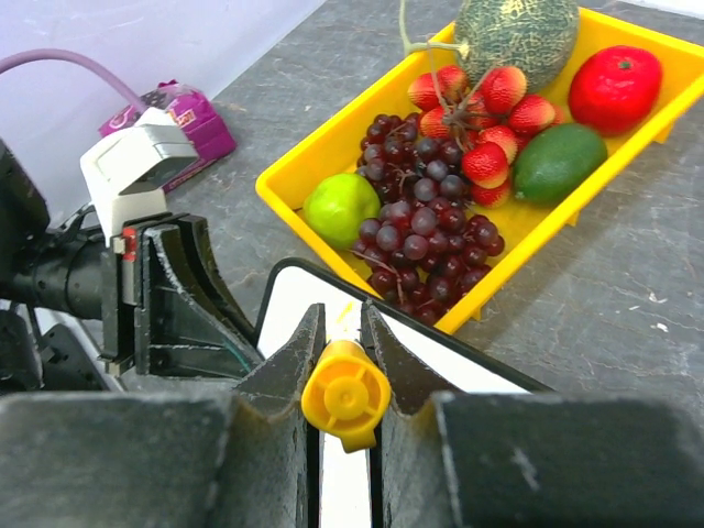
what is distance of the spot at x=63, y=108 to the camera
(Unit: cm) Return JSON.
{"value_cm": 56.0}

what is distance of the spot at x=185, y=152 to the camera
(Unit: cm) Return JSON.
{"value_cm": 26.0}

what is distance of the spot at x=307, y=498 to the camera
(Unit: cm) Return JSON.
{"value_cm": 7.2}

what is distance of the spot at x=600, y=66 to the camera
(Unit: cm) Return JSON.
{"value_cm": 38.7}

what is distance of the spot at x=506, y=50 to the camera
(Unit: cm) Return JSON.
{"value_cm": 39.5}

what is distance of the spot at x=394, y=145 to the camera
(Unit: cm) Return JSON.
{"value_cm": 41.4}

